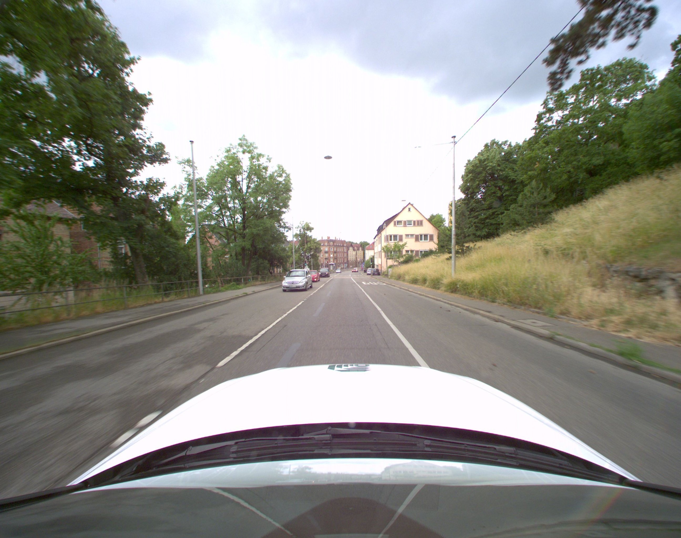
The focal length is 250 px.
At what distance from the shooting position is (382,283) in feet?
87.3

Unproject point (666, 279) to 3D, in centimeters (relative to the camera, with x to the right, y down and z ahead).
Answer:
(821, 31, 650)

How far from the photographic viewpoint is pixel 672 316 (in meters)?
4.83

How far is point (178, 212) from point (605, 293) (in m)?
17.7

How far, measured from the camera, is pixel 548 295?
24.8 ft

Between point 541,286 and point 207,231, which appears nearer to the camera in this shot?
point 541,286

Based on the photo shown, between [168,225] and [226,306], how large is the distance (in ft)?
25.0

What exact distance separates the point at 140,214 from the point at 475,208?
40187mm

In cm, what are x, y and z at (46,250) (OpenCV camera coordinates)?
(-1733, -97, 1479)

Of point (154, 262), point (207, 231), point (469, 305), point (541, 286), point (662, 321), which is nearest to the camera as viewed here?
point (662, 321)

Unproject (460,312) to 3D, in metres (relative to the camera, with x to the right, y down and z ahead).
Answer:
(4.13, 1.58, 9.12)

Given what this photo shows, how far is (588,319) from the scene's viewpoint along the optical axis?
6.29 metres

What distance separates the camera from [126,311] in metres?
9.57

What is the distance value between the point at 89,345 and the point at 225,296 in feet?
30.3

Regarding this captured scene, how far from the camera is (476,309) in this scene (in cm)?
882

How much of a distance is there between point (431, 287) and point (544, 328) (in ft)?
37.9

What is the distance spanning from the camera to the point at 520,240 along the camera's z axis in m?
17.3

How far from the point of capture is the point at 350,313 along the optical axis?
341 inches

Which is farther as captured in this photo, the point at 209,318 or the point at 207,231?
the point at 207,231

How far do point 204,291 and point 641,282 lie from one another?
19.5m

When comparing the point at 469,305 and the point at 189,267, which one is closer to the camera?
the point at 469,305

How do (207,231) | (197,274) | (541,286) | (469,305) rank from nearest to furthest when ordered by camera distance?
(541,286) < (469,305) < (197,274) < (207,231)

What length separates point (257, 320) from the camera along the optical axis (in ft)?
25.6
